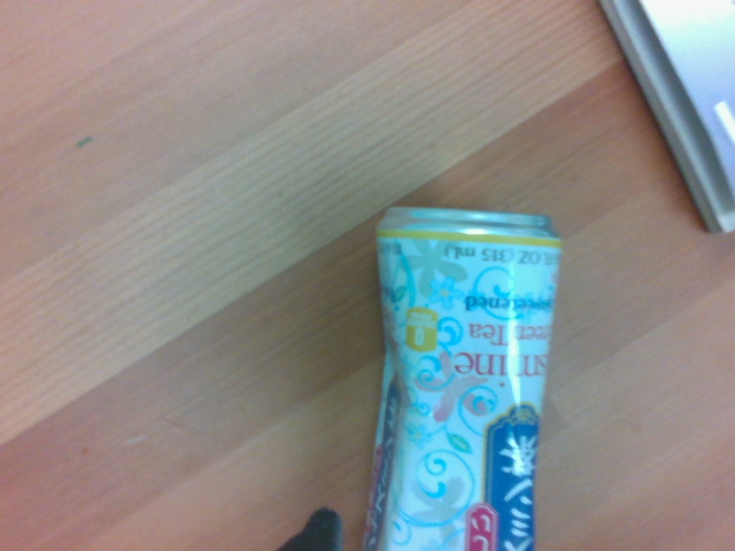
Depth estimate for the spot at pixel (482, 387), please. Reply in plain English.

Measured from the camera, the spot at pixel (482, 387) is 179 mm away.

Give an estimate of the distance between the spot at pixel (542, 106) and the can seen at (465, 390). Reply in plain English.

distance from the spot at pixel (542, 106) to the can seen at (465, 390) is roughly 95 mm

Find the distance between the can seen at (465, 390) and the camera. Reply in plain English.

The z-distance from the camera to the can seen at (465, 390) is 179 mm.

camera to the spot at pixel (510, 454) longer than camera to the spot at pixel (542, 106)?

No.

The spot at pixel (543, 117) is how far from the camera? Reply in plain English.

Along the camera's viewing axis, the spot at pixel (543, 117) is 218 mm out.

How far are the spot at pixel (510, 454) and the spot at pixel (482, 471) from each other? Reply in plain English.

A straight line from the spot at pixel (510, 454) to the spot at pixel (482, 471) would be 8 mm long.

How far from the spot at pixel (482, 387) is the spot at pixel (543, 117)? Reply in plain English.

A string stretched from the spot at pixel (543, 117) to the spot at pixel (482, 387) would measure 91 mm.

